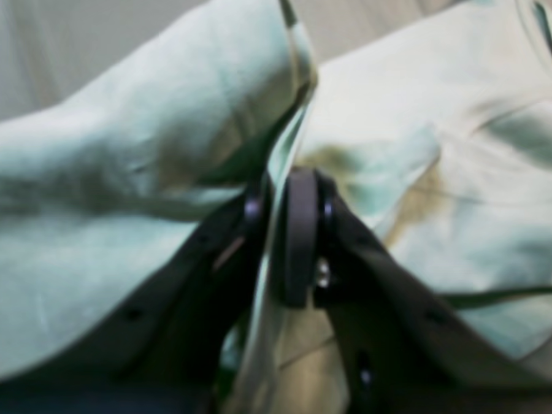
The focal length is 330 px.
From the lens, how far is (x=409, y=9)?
21.7 centimetres

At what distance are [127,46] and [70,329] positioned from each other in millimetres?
138

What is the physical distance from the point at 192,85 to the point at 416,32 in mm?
169

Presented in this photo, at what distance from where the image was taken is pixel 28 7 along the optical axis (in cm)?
16.8

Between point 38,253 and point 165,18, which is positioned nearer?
point 38,253

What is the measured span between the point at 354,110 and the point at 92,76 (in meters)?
0.13

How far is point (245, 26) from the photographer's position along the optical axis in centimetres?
11.0

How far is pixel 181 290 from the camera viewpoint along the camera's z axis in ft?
0.23

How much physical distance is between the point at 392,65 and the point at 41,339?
0.22 meters

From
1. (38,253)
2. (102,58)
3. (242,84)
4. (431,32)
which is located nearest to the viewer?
(242,84)

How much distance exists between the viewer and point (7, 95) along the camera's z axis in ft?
0.52

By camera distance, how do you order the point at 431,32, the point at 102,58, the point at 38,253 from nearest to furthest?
the point at 38,253
the point at 102,58
the point at 431,32

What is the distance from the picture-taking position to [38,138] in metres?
0.12

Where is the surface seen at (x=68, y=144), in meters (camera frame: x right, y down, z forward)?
(-0.073, -0.022, 0.119)

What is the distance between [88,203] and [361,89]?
14.8 centimetres

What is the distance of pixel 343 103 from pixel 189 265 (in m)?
0.14

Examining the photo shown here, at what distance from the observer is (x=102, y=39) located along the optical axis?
6.77 inches

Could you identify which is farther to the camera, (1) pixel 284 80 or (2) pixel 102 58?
(2) pixel 102 58

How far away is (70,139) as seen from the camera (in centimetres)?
11.9

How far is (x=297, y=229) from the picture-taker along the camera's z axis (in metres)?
0.10

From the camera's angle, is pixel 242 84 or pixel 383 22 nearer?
pixel 242 84

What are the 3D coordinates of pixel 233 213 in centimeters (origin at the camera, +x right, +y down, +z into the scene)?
(-1.2, 0.2, 9.7)

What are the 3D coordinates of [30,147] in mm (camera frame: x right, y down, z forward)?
(-88, -21, 121)
